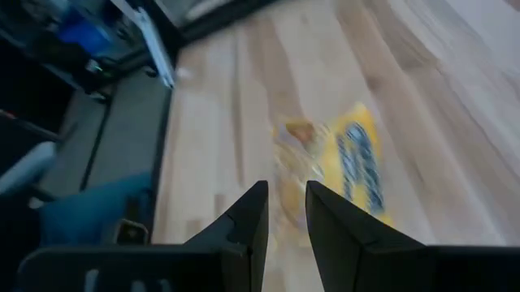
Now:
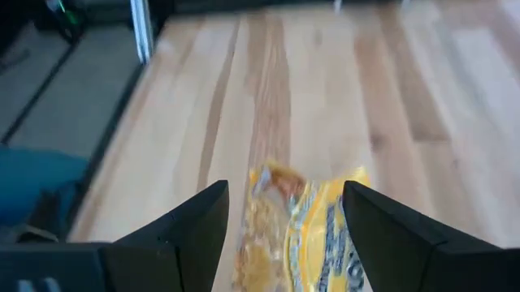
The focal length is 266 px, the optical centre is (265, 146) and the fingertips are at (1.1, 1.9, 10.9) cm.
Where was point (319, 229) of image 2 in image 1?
[335, 156]
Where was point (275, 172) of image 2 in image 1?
[291, 127]
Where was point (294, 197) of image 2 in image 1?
[310, 139]
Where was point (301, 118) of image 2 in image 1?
[306, 86]
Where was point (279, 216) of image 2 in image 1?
[301, 154]
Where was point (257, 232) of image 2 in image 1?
[287, 170]
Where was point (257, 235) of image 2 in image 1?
[288, 172]
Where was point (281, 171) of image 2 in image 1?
[296, 124]
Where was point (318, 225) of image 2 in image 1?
[332, 154]
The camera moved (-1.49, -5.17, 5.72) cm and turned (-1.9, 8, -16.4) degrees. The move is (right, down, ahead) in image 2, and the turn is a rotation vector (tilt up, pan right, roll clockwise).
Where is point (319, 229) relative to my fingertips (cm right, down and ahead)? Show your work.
Match in image 1: (335, 156)
Lens distortion: small
Corrected for the turn = (335, 156) rotated by (1.9, -8, 16.4) degrees = (293, 161)
Disparity in y = 161 − 229 = -68 px
Pixels from centre = 161 − 146 = 15 px
Depth = (focal length × move down − pixels from centre × move ahead) ÷ disparity = (266 × (-5.17) − 15 × 5.72) ÷ (-68) = (-1375.22 − 85.8) ÷ (-68) = -1461.02 ÷ (-68) = 21.5 cm
Right of the camera = (x − centre x) × depth ÷ focal length = (319 − 265) × 21.5 ÷ 266 = 4.4 cm
Down from the camera = (y − centre y) × depth ÷ focal length = (229 − 146) × 21.5 ÷ 266 = 6.7 cm
From the fingertips = (right, down, depth) − fingertips = (4.4, 6.7, 21.5) − (1.1, 1.9, 10.9) = (3.3, 4.8, 10.6) cm
Would the fingertips close on that exact spot? no
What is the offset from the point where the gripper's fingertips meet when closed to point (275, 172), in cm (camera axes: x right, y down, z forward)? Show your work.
Match in image 1: (291, 127)
Lens distortion: small
Corrected for the turn = (291, 127) rotated by (1.9, -8, 16.4) degrees = (260, 121)
Disparity in y = 121 − 172 = -51 px
Pixels from centre = 121 − 146 = -25 px
Depth = (focal length × move down − pixels from centre × move ahead) ÷ disparity = (266 × (-5.17) − (-25) × 5.72) ÷ (-51) = (-1375.22 − (-143)) ÷ (-51) = -1232.22 ÷ (-51) = 24.2 cm
Right of the camera = (x − centre x) × depth ÷ focal length = (275 − 265) × 24.2 ÷ 266 = 0.9 cm
Down from the camera = (y − centre y) × depth ÷ focal length = (172 − 146) × 24.2 ÷ 266 = 2.4 cm
From the fingertips = (right, down, depth) − fingertips = (0.9, 2.4, 24.2) − (1.1, 1.9, 10.9) = (-0.2, 0.5, 13.3) cm
Would the fingertips close on that exact spot? no
